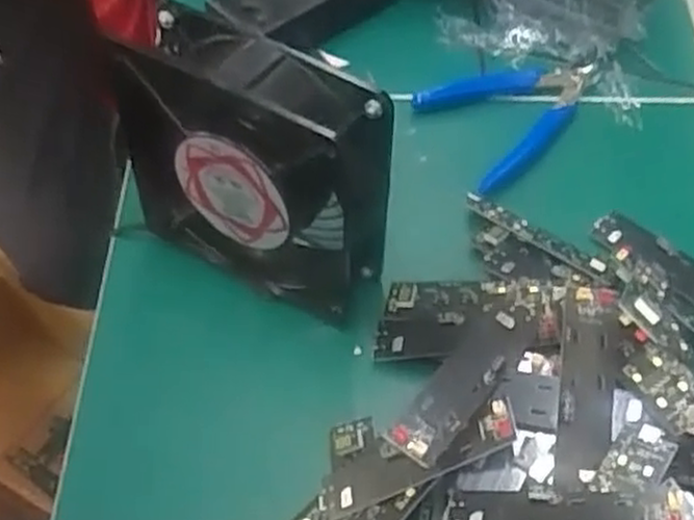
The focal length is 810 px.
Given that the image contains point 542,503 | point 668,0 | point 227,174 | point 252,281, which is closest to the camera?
point 542,503

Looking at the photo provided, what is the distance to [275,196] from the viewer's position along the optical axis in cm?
36.7

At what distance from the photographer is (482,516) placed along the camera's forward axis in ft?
0.99

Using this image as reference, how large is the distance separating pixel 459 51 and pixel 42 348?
879mm

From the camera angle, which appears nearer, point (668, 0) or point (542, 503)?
point (542, 503)

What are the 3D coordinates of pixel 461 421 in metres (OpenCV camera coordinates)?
(0.047, 0.067, 0.327)

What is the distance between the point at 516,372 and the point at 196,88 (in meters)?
0.18

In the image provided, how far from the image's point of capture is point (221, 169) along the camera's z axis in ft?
1.23

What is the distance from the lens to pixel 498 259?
414 mm

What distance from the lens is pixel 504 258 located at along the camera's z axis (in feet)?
1.36

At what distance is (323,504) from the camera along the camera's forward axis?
349 mm

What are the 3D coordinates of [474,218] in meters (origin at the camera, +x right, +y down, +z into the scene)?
(0.070, -0.022, 0.437)

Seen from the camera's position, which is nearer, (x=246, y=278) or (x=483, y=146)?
(x=246, y=278)

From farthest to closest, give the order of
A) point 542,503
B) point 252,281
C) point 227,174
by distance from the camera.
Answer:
point 252,281, point 227,174, point 542,503

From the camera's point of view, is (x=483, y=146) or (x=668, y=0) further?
(x=668, y=0)

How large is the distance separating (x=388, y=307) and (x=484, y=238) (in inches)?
2.50

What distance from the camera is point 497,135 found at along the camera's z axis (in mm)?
479

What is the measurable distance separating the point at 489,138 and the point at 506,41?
80 mm

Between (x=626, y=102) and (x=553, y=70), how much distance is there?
50mm

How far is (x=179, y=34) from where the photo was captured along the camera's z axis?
1.249ft

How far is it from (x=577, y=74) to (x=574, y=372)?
248mm

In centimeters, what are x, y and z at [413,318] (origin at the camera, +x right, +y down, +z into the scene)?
(3.4, 2.9, 40.1)

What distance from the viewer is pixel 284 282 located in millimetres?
420
